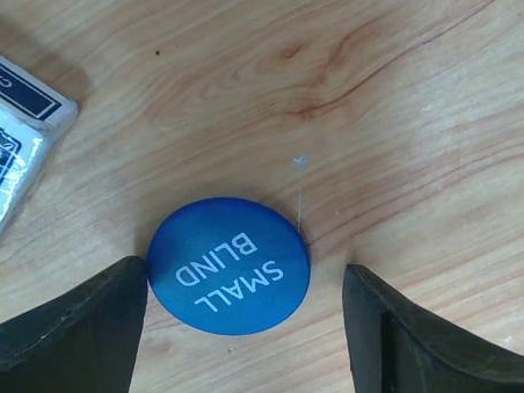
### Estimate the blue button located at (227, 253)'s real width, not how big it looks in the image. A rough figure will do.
47 millimeters

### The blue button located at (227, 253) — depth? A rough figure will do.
142 millimeters

